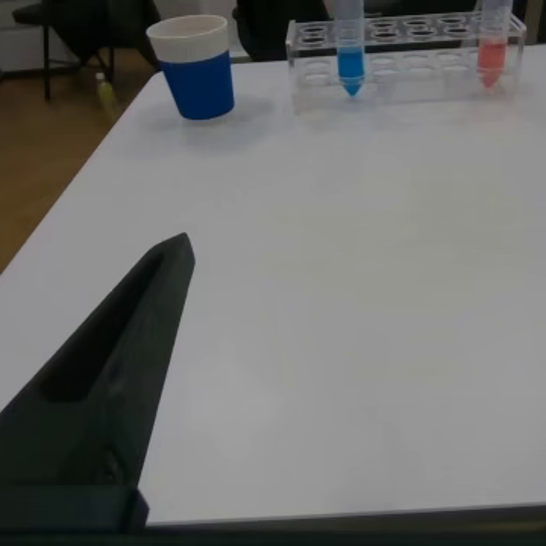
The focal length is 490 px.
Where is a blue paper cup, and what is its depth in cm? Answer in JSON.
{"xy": [188, 38], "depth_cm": 44.2}
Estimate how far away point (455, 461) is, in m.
0.23
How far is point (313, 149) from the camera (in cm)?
45.9
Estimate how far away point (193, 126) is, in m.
0.51
